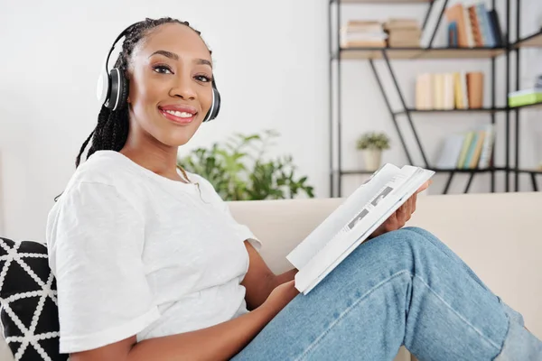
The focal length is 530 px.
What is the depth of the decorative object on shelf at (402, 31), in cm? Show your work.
Edge pixels: (384, 29), (421, 29)
True size ≈ 22.2 cm
Size in the image = 421 - 384 = 37 px
Depth = focal length · true size / size in the image = 530 · 22.2 / 37 = 318.0 cm
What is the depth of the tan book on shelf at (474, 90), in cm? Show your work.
Edge pixels: (474, 71), (476, 108)
True size ≈ 23.0 cm
Size in the image = √((476 - 474)² + (108 - 71)²) = 37 px
Depth = focal length · true size / size in the image = 530 · 23.0 / 37 = 329.5 cm
